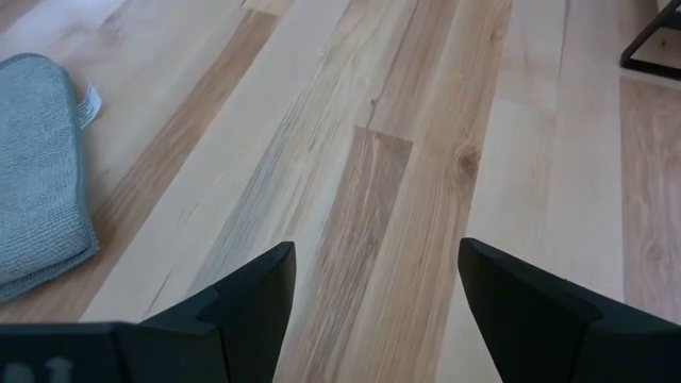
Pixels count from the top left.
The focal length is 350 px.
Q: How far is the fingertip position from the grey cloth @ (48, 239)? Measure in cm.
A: 17.0
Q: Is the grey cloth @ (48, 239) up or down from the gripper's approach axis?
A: down
